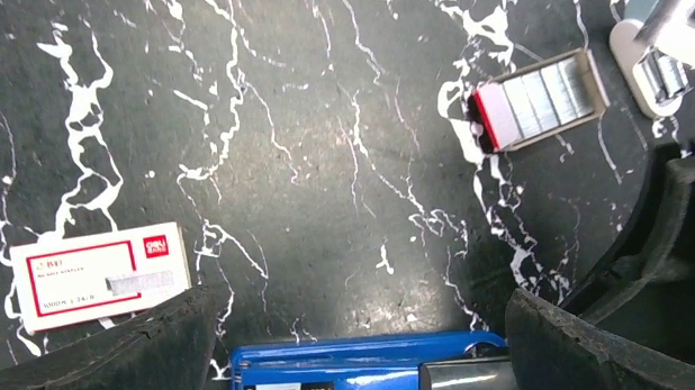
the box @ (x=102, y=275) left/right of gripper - left
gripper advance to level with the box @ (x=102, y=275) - 4.2 centimetres
